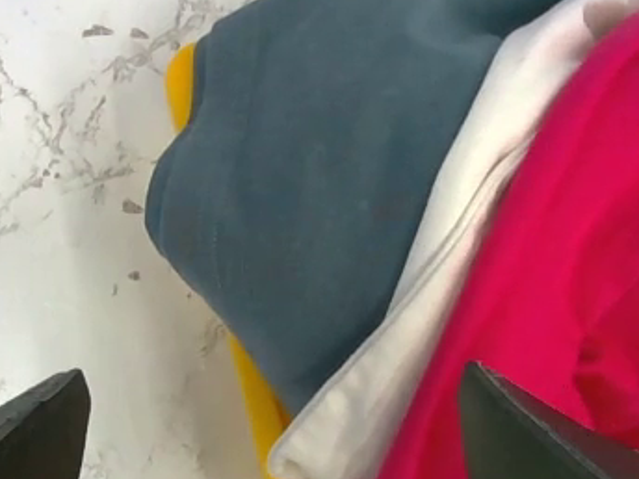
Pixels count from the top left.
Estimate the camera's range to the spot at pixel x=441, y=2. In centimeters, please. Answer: The camera is 26 cm from the spot at pixel x=441, y=2.
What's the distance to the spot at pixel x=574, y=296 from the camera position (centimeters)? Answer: 24 cm from the camera.
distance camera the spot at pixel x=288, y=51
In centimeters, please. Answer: Around 27 cm.
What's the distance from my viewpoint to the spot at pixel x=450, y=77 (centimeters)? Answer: The depth is 24 cm.
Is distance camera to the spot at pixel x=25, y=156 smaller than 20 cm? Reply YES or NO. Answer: NO
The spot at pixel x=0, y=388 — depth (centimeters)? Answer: About 32 cm from the camera.
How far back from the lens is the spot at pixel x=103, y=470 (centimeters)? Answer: 32 cm.
